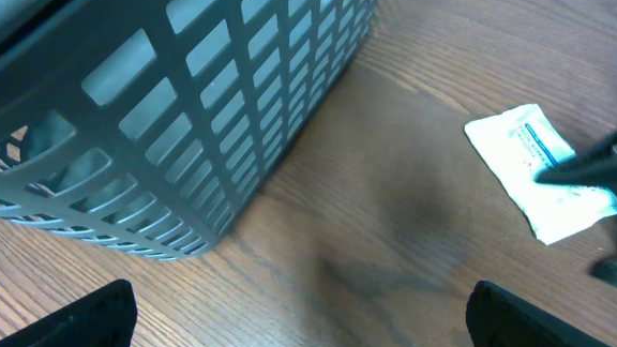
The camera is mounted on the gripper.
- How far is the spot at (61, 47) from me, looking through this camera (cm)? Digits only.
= 8.8
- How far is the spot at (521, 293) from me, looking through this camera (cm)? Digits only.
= 29.4
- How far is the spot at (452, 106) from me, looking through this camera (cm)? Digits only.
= 38.0
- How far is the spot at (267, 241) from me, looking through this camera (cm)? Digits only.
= 31.7
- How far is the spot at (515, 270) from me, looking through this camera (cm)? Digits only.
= 30.3
